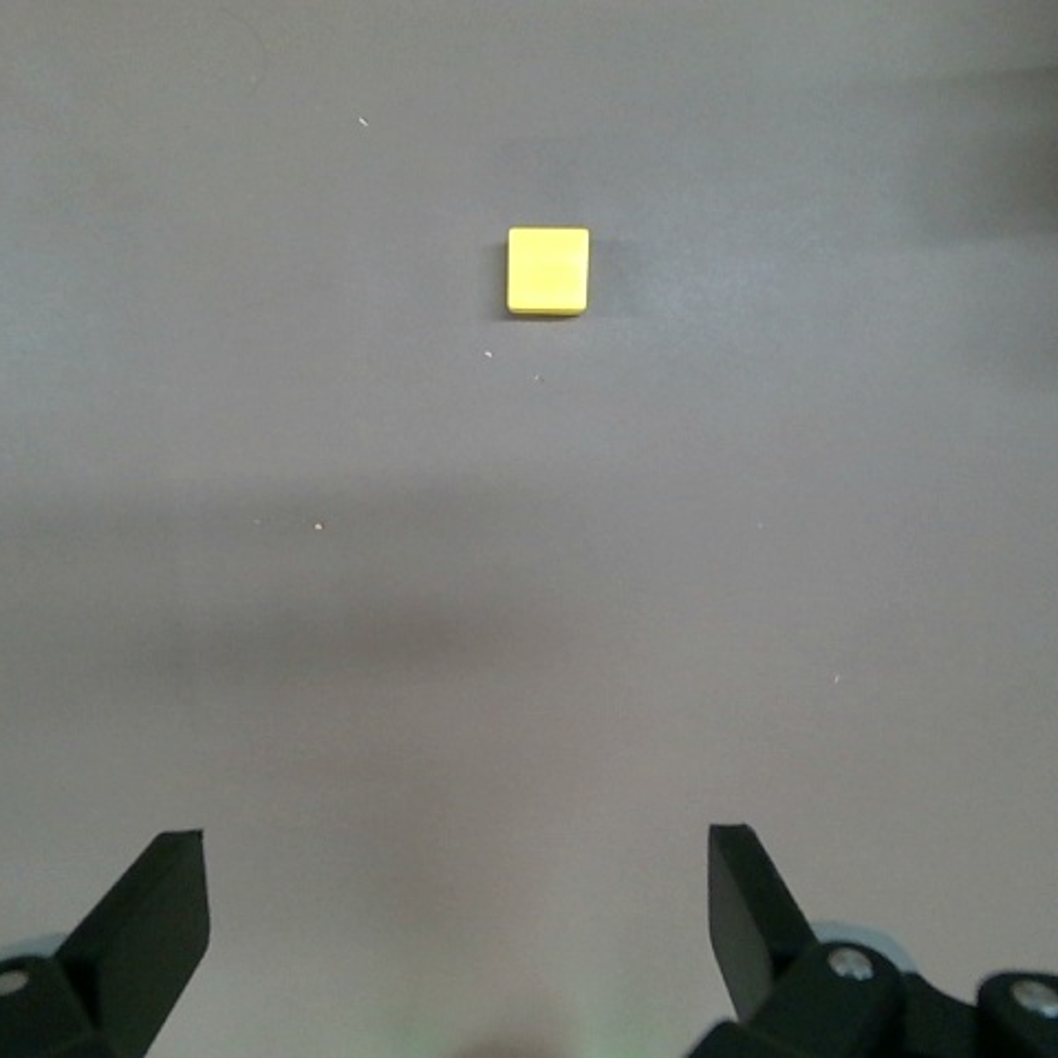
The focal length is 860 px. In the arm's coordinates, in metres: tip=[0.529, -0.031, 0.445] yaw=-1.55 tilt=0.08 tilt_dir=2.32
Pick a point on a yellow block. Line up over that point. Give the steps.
Yellow block: pixel (545, 254)
Spot straight below the gripper: (531, 508)
Gap right in the picture ≈ 0.011 m
Gap up in the picture ≈ 0.167 m
Picture right, in the arm's axes = (cos(yaw), sin(yaw)) = (cos(-1.55), sin(-1.55)) = (0.021, -1.000)
Picture up, in the arm's axes = (-sin(yaw), cos(yaw)) = (1.000, 0.021)
Move = gap right × picture right + gap up × picture up = 0.011 × (0.021, -1.000) + 0.167 × (1.000, 0.021) = (0.167, -0.007) m
Goal = tip + move = (0.529, -0.031) + (0.167, -0.007) = (0.696, -0.038) m
Length of the move = √(0.167² + (-0.007)²) = 0.167 m
Lined up before moving (within 0.02 m)? 0.167 ≥ 0.02, so no
